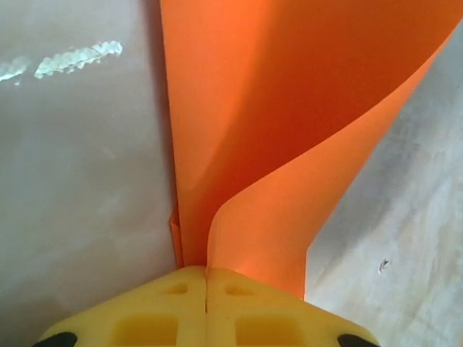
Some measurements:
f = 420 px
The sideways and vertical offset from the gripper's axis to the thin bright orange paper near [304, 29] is 0.9 inches to the right and 2.0 inches up.
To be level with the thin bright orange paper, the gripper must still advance 1.1 inches.
